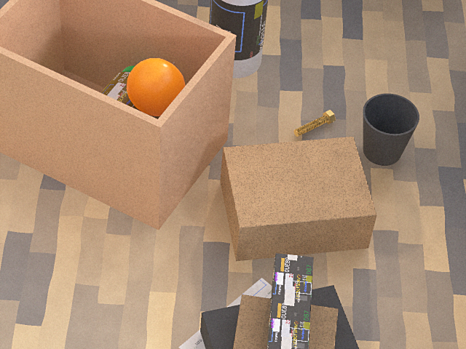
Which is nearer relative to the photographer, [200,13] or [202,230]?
[202,230]

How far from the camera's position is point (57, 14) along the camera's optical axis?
1.759 m

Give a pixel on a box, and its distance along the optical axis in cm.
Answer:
(296, 198), 162.5 cm

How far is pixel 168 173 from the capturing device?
5.279 ft

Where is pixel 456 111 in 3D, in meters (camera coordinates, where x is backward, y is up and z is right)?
(-1.856, 0.099, 0.351)

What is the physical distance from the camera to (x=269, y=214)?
1604 mm

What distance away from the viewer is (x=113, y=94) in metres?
1.661

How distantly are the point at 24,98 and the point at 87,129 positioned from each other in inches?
4.02

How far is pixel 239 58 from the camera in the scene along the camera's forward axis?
1840 mm

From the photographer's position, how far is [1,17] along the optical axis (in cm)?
161.6

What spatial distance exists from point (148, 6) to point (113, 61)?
154mm

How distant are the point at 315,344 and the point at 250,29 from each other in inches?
21.88

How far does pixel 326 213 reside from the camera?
1.612 metres

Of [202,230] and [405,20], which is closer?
[202,230]

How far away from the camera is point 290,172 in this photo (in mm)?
1654

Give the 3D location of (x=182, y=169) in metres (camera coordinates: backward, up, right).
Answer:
(-1.656, 0.007, -0.071)

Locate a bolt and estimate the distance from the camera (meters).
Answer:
[316,123], 1.803 meters

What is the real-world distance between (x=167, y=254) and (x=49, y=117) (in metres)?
0.250

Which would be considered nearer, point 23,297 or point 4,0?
point 23,297
